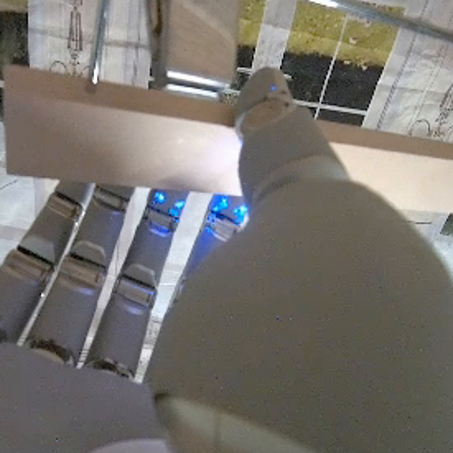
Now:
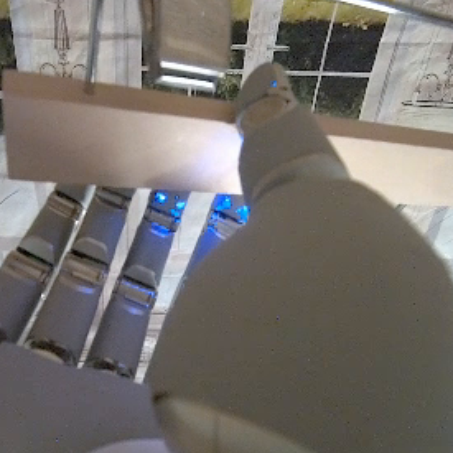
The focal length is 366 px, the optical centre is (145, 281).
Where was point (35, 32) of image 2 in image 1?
[50, 29]
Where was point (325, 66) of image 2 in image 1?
[324, 99]
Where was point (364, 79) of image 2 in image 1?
[360, 117]
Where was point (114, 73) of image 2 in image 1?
[122, 79]
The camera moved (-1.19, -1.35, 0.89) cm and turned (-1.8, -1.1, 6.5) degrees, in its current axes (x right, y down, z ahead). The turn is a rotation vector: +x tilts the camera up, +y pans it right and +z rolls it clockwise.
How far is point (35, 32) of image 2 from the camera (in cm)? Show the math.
In image 1: (50, 29)
Lens distortion: small, but non-square pixels can throw off triangulation
Depth ≈ 53.8 cm
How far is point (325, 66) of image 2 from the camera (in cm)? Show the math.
In image 1: (324, 99)
Lens distortion: small, but non-square pixels can throw off triangulation
Depth ≈ 53.9 cm
